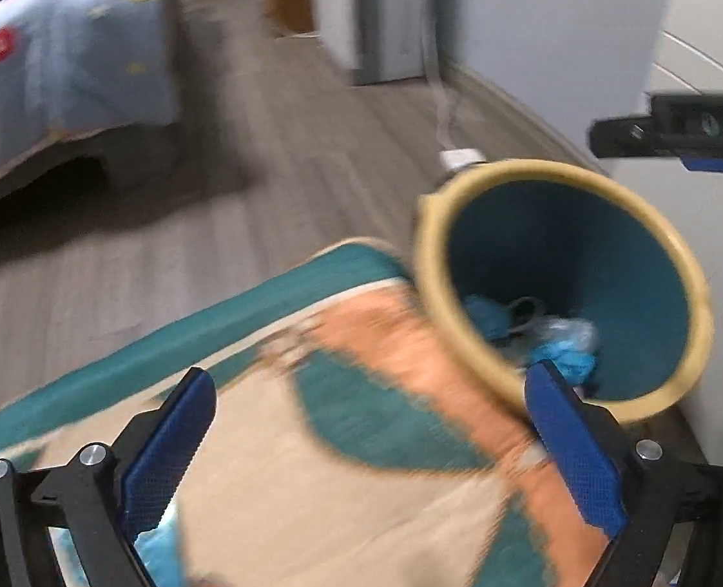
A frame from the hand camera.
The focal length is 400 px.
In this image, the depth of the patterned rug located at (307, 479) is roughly 21.6cm.
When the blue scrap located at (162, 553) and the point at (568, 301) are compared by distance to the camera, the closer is the blue scrap located at (162, 553).
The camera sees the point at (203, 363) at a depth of 25.2cm.
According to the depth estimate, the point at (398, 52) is 95.7cm from the camera.
